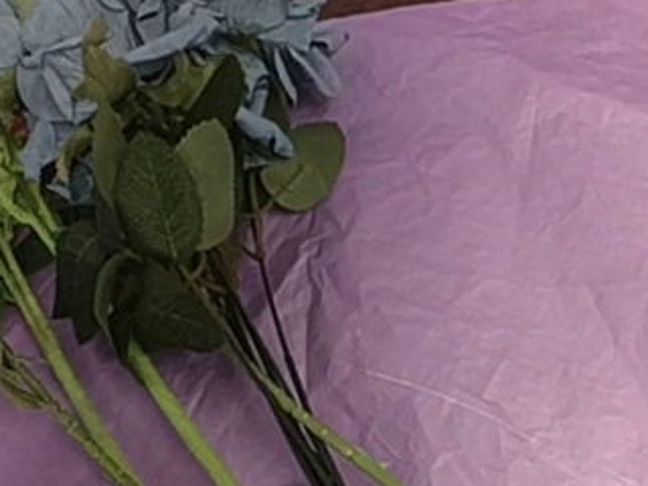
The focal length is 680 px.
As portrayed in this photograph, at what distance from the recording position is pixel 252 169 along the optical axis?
30.1cm

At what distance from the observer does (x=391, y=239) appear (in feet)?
0.939

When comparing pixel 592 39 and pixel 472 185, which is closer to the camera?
pixel 472 185

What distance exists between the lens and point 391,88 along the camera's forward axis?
0.334 m

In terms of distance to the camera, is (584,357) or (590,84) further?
(590,84)

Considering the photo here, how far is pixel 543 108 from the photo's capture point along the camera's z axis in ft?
0.986

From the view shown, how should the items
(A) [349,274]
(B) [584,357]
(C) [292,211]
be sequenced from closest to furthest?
(B) [584,357], (A) [349,274], (C) [292,211]

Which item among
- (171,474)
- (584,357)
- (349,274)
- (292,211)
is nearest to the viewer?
(584,357)

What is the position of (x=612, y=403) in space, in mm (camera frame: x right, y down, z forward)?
(104, 59, 227)

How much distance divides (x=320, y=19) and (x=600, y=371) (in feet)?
0.828

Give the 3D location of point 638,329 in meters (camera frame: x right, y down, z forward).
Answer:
(0.119, 0.033, 0.237)

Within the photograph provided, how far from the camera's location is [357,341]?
266 millimetres

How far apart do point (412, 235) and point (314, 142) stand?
61mm

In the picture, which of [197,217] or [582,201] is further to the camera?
[582,201]

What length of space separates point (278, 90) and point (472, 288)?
122mm

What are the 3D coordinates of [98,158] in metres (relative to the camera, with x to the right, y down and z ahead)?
(-0.085, -0.031, 0.246)

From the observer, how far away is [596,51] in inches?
12.22

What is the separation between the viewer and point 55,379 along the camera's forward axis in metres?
0.290

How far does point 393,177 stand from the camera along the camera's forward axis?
1.000 feet

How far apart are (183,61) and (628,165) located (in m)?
0.191

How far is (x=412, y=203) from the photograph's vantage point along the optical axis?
0.964ft

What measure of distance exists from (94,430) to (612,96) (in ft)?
0.893
